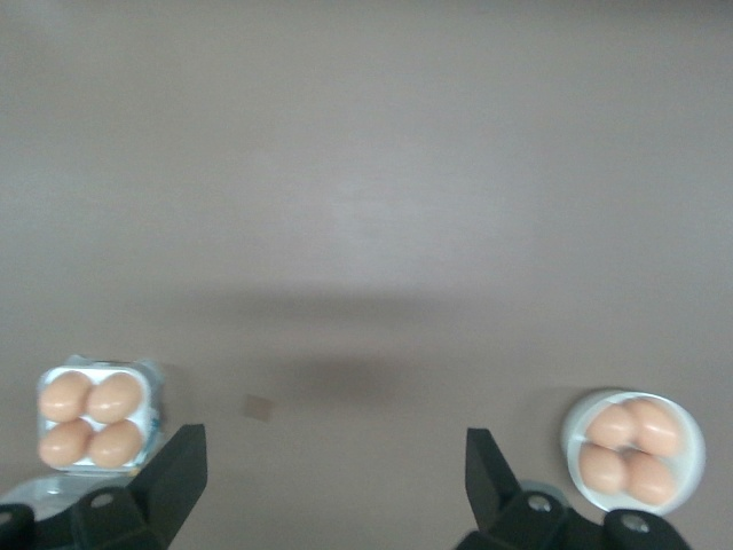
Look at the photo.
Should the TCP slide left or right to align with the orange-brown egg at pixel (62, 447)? Left
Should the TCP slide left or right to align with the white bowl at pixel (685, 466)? Right
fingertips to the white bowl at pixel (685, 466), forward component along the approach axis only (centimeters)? 24 centimeters
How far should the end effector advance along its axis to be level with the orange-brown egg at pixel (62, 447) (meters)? 0.22 meters
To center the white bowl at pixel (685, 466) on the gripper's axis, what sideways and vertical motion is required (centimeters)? Right: 31 centimeters, down: 15 centimeters
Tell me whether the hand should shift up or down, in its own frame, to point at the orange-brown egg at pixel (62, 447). Down
